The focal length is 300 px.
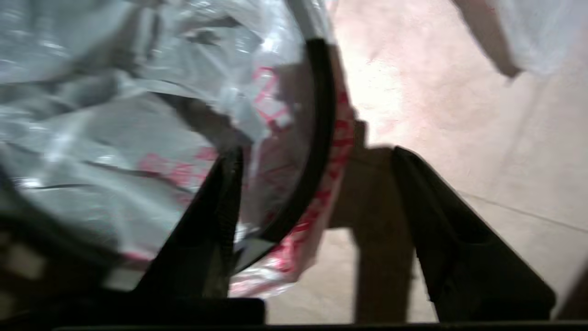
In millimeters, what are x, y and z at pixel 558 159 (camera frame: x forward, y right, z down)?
(415, 379, -7)

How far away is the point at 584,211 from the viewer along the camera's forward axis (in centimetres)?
42.8

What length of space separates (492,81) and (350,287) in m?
0.382

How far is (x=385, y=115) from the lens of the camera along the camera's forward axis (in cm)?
42.9

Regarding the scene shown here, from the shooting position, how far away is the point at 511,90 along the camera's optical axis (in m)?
0.401

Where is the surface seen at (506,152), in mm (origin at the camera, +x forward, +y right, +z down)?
(421, 307, -17)

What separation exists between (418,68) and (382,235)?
10.14 inches

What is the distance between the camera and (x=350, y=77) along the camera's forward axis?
0.422 meters

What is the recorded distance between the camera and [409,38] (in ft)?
1.316

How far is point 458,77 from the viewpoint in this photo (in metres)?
0.405

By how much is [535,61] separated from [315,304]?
0.470 m

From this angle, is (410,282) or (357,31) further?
(410,282)

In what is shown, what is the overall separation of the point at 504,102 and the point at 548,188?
0.483 ft

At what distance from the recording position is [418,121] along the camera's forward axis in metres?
0.426

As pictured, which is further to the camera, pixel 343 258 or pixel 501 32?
pixel 343 258

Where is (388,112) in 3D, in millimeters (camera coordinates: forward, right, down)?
(427, 138, -75)

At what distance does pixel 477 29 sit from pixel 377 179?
0.242m

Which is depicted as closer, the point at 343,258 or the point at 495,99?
the point at 495,99

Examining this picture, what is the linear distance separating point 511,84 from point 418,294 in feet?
1.148

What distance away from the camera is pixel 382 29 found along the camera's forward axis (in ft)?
1.320

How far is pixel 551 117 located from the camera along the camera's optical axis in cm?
40.2
